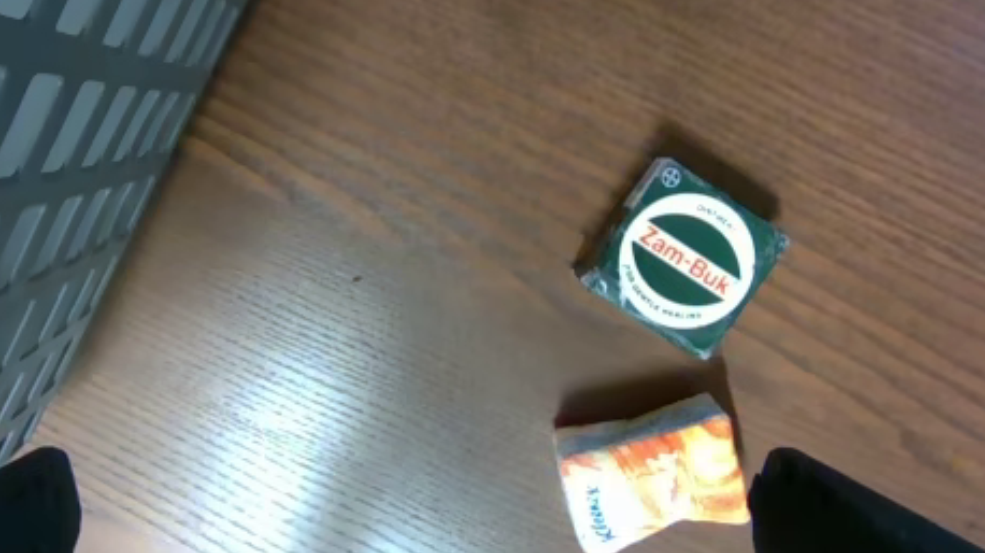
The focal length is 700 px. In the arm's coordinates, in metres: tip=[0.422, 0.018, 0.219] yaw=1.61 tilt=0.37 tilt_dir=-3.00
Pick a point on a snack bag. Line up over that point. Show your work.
Snack bag: pixel (648, 468)
Going straight down, the gripper lands at: (424, 274)
Offset right in the image ≈ 0.095 m
Offset up in the image ≈ -0.075 m
Image right, in the arm's axes = (cos(yaw), sin(yaw)) = (cos(1.61), sin(1.61)) = (-0.039, 0.999)
Image up, in the arm's axes = (-sin(yaw), cos(yaw)) = (-0.999, -0.039)
Move = offset right × image right + offset up × image up = 0.095 × (-0.039, 0.999) + (-0.075) × (-0.999, -0.039) = (0.071, 0.098) m
Goal = tip + move = (0.422, 0.018) + (0.071, 0.098) = (0.493, 0.116) m
Length of the move = √(0.071² + 0.098²) = 0.121 m
Lined up before moving (within 0.02 m)? 0.121 ≥ 0.02, so no
